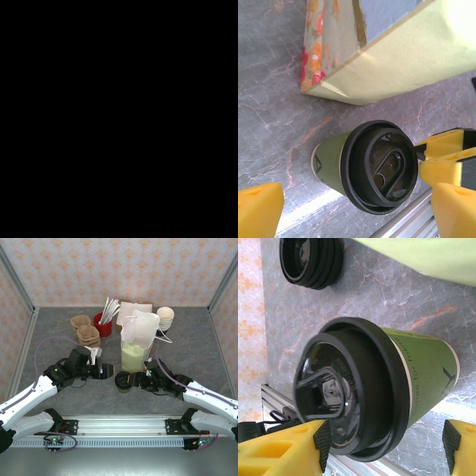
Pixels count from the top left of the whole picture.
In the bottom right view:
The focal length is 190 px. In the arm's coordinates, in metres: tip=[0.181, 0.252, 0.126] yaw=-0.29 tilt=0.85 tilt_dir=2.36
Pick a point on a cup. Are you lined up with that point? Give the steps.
Cup: at (389, 387)
Going straight down, the gripper lands at: (387, 427)
Error right in the image ≈ -0.003 m
Error up in the image ≈ 0.019 m
Image right, in the arm's axes = (cos(yaw), sin(yaw)) = (cos(-0.29), sin(-0.29)) = (0.958, -0.286)
Image up, in the arm's axes = (-sin(yaw), cos(yaw)) = (0.286, 0.958)
Move = error right × image right + error up × image up = -0.003 × (0.958, -0.286) + 0.019 × (0.286, 0.958) = (0.003, 0.019) m
Target = tip + move = (0.181, 0.252) + (0.003, 0.019) = (0.184, 0.271) m
Distance to move = √(0.003² + 0.019²) = 0.019 m
Lined up (within 0.02 m)? 0.019 < 0.02, so yes
